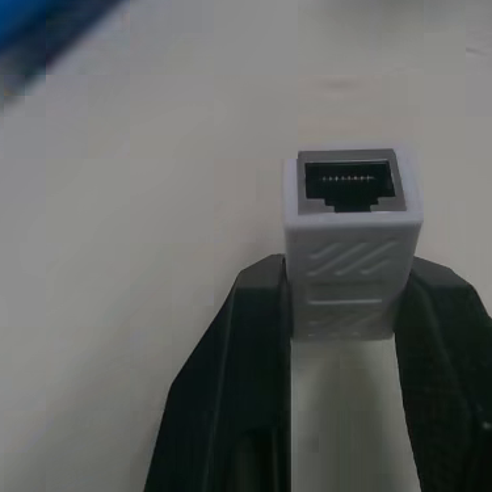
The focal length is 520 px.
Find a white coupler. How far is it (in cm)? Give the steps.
Pixel: (350, 235)
Edge pixels: (285, 244), (416, 244)
Size in the image = 416 - 285 = 131 px
Actual size ~ 2.0 cm
Depth = focal length * actual size / size in the image = 520 * 2.0 / 131 = 7.9 cm
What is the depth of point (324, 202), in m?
0.08
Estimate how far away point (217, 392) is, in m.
0.06
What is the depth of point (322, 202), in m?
0.08
